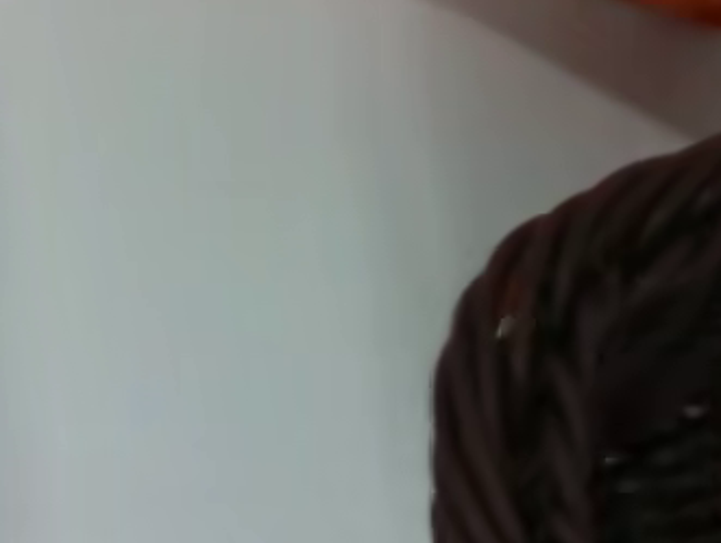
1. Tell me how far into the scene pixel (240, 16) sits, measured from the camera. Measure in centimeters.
Looks like 29.1 centimeters.
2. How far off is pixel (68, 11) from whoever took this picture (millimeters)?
Close to 287 millimeters.
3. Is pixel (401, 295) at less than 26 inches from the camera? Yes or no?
yes
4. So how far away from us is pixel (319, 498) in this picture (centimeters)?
I'd say 26.9 centimeters.
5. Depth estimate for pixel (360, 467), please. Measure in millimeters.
272 millimeters.
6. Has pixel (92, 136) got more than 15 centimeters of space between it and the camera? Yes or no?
yes
